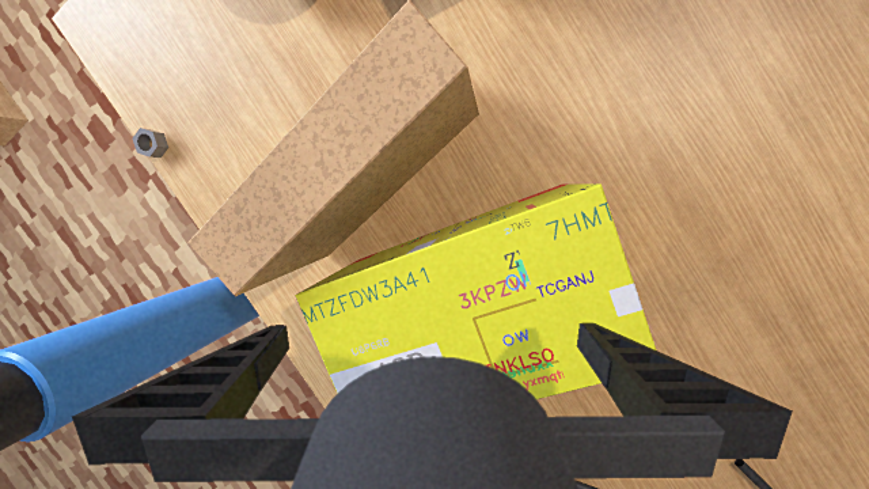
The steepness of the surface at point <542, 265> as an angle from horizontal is 0 degrees.
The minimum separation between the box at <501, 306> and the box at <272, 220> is 0.017m.
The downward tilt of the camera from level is 77 degrees.
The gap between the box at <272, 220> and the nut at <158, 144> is 0.120m.
